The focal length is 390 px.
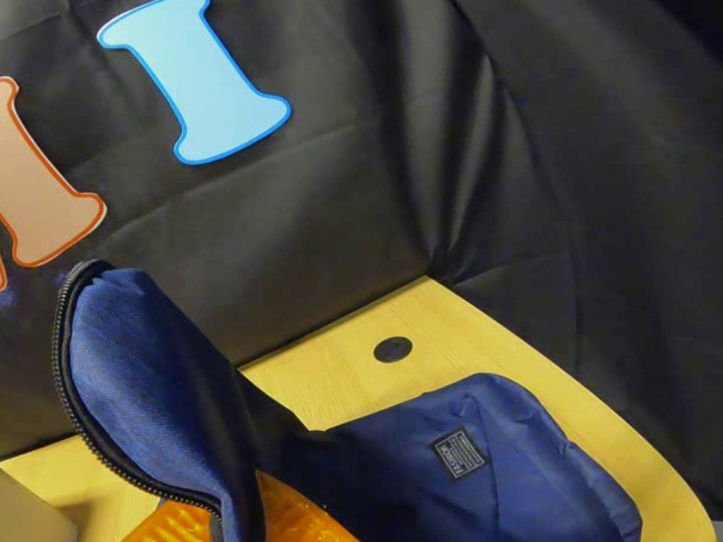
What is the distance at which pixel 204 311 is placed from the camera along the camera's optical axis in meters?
0.467

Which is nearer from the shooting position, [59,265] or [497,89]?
[59,265]

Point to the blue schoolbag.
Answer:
[493, 499]

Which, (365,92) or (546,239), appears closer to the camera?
(365,92)

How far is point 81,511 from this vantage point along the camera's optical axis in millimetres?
326

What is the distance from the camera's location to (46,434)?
0.440 m

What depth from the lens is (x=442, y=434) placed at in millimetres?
305

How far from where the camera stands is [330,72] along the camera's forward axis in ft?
1.418

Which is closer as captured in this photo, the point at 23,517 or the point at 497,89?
the point at 23,517

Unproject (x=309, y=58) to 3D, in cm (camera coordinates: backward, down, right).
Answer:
(-41.4, -30.5, -3.9)

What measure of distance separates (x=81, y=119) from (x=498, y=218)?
60.7 centimetres

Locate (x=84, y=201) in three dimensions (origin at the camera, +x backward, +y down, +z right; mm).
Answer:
(-349, -103, -305)

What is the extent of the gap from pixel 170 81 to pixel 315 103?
0.175 metres

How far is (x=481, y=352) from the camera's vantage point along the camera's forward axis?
450mm

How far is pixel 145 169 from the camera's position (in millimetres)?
373

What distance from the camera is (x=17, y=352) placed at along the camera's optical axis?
36.2 cm

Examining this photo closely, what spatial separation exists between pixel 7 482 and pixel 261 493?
0.418 meters

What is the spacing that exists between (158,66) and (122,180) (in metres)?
0.163
